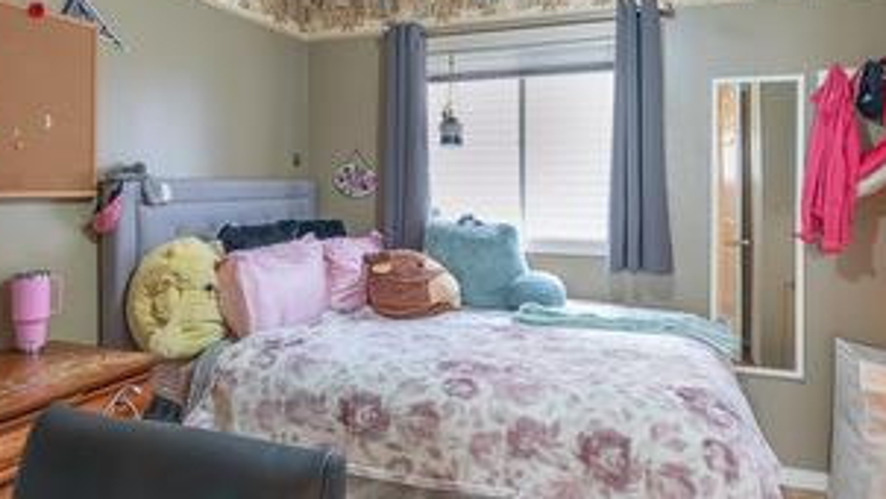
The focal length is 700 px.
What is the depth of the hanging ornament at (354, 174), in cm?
413.7
